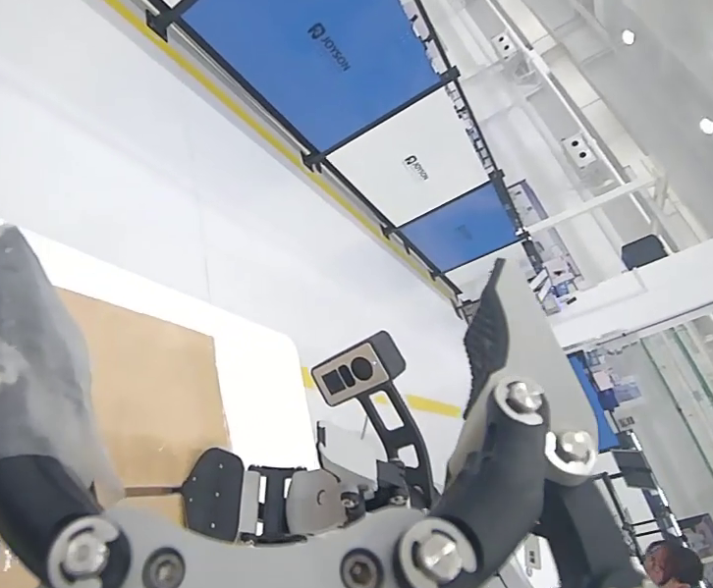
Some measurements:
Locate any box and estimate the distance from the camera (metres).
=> (156, 389), 0.31 m
